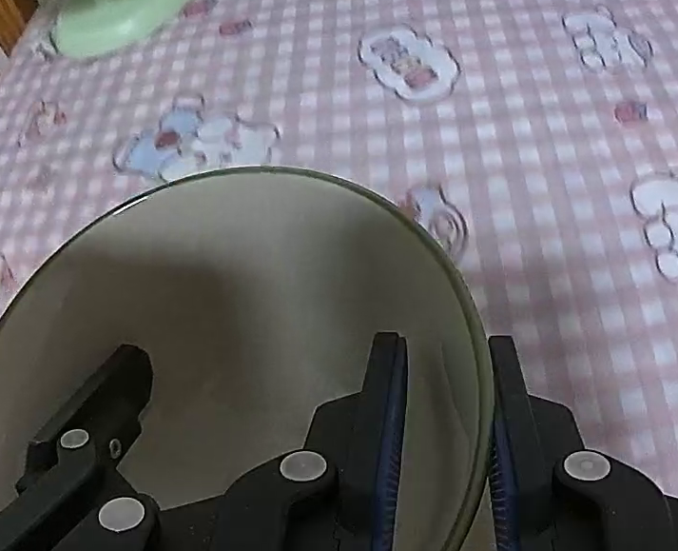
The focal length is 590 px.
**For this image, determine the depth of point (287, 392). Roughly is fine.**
About 7 inches

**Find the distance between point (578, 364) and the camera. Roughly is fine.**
About 11 inches

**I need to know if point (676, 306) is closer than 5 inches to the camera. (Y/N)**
N

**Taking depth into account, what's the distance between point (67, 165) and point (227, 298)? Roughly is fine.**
About 14 inches

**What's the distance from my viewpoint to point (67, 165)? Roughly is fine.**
About 17 inches

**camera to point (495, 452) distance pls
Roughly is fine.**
About 4 inches

